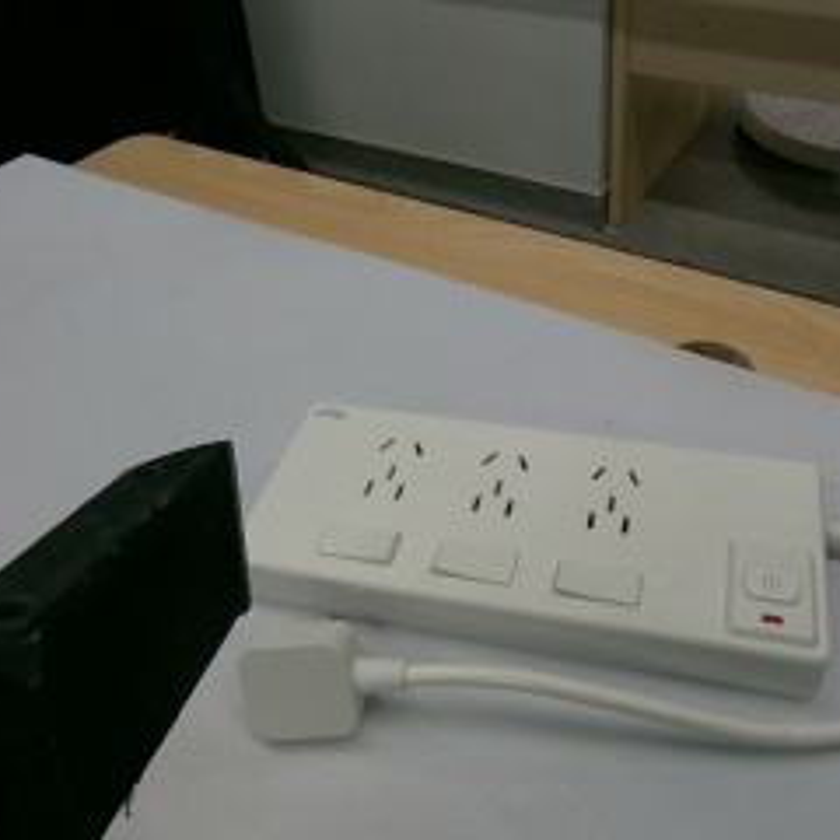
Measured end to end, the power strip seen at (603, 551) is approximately 21.1cm.
